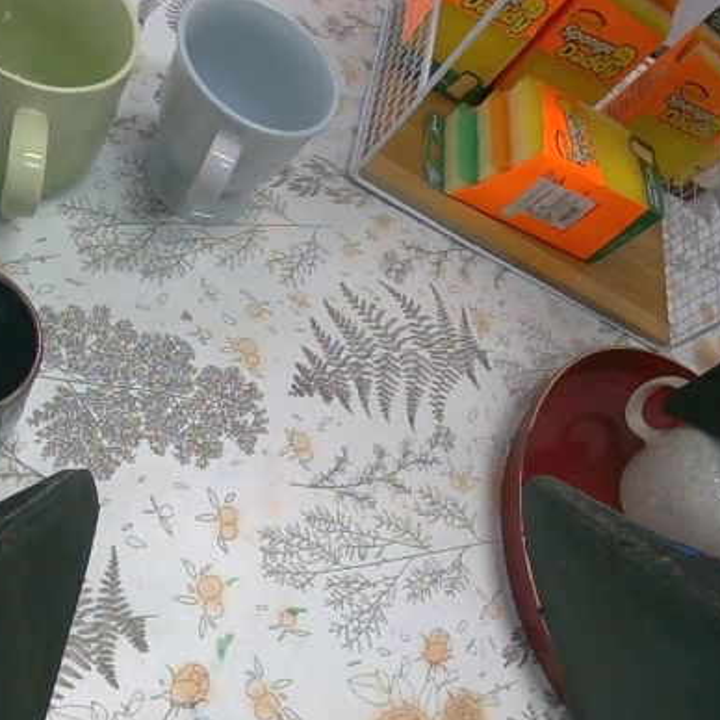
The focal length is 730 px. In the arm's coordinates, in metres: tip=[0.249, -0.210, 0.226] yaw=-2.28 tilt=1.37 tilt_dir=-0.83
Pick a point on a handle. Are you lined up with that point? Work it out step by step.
Handle: pixel (28, 127)
Going straight down, the gripper lands at: (69, 629)
Error right in the image ≈ -0.063 m
Error up in the image ≈ 0.181 m
Image right, in the arm's axes = (cos(yaw), sin(yaw)) = (cos(-2.28), sin(-2.28)) = (-0.651, -0.759)
Image up, in the arm's axes = (-sin(yaw), cos(yaw)) = (0.759, -0.651)
Move = error right × image right + error up × image up = -0.063 × (-0.651, -0.759) + 0.181 × (0.759, -0.651) = (0.178, -0.070) m
Target = tip + move = (0.249, -0.210) + (0.178, -0.070) = (0.427, -0.280) m
Distance to move = √(0.178² + (-0.070)²) = 0.191 m
Lined up (within 0.02 m)? 0.191 ≥ 0.02, so no
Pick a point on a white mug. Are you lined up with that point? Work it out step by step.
White mug: pixel (719, 500)
Going straight down, the gripper lands at: (69, 629)
Error right in the image ≈ 0.347 m
Error up in the image ≈ 0.091 m
Image right, in the arm's axes = (cos(yaw), sin(yaw)) = (cos(-2.28), sin(-2.28)) = (-0.651, -0.759)
Image up, in the arm's axes = (-sin(yaw), cos(yaw)) = (0.759, -0.651)
Move = error right × image right + error up × image up = 0.347 × (-0.651, -0.759) + 0.091 × (0.759, -0.651) = (-0.157, -0.323) m
Target = tip + move = (0.249, -0.210) + (-0.157, -0.323) = (0.092, -0.533) m
Distance to move = √((-0.157)² + (-0.323)²) = 0.359 m
Lined up (within 0.02 m)? 0.359 ≥ 0.02, so no
